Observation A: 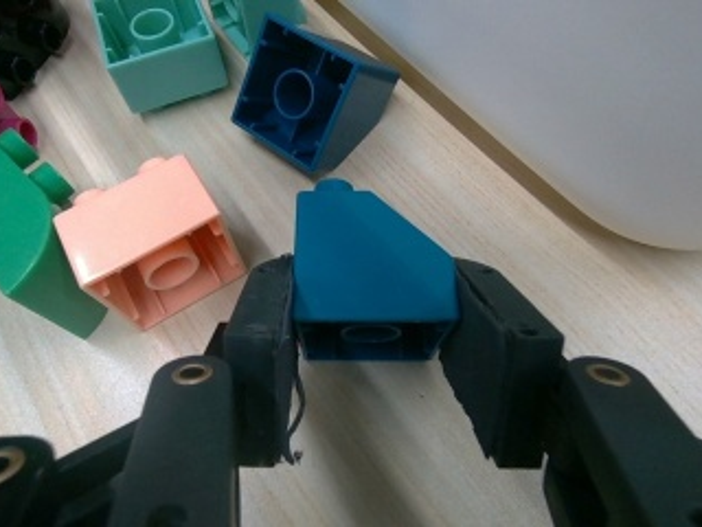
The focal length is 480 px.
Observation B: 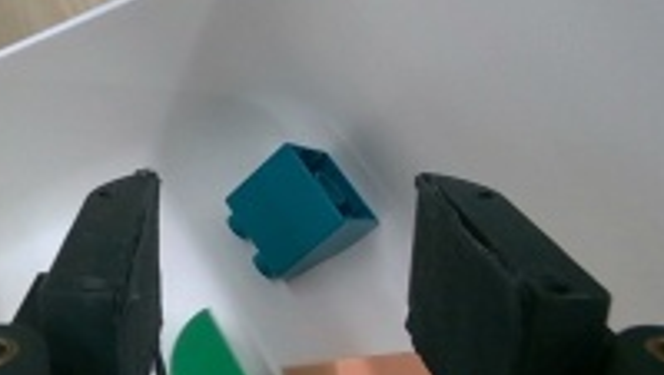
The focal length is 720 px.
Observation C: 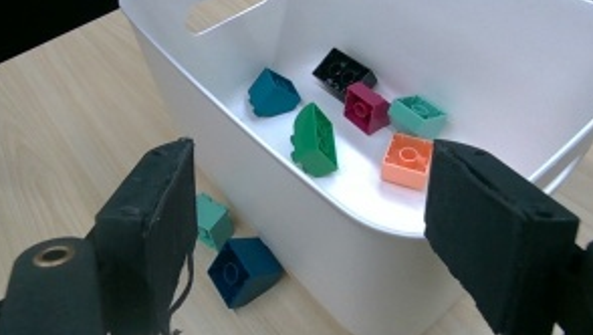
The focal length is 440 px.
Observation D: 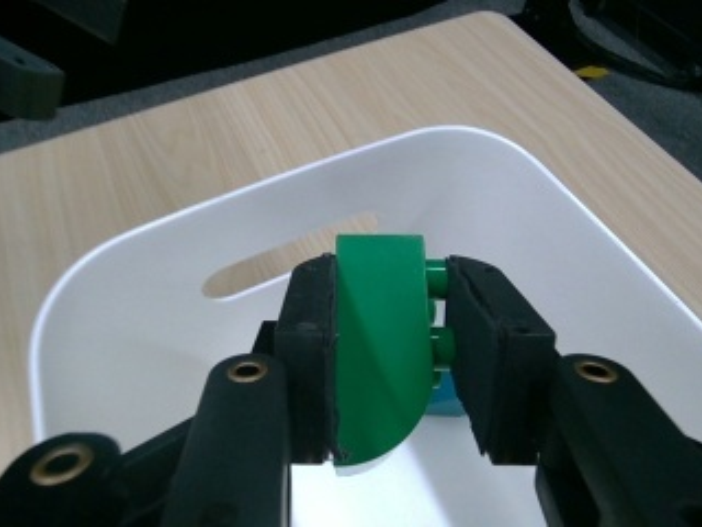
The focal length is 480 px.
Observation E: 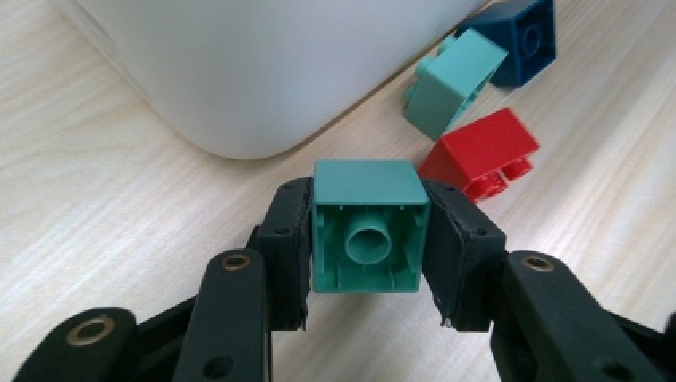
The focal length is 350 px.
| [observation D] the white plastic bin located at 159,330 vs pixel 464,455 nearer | The white plastic bin located at 159,330. |
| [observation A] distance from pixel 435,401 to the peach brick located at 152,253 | 0.072 m. |
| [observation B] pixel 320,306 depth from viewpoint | 0.236 m. |
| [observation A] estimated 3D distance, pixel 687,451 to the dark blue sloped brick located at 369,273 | 0.050 m. |
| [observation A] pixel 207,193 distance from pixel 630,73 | 0.084 m. |
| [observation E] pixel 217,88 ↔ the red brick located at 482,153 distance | 0.085 m. |
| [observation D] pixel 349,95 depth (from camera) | 0.419 m. |
